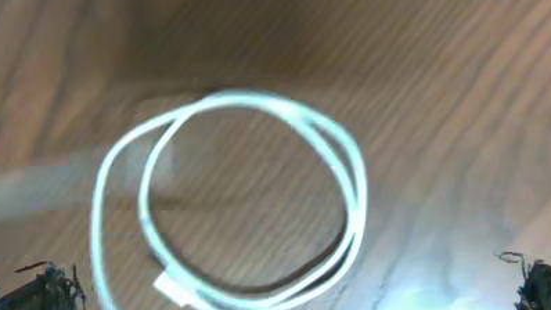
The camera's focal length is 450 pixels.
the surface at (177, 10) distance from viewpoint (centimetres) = 19.8
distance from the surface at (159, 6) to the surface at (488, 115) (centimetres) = 15.2
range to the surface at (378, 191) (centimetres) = 19.8
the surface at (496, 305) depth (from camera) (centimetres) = 19.8
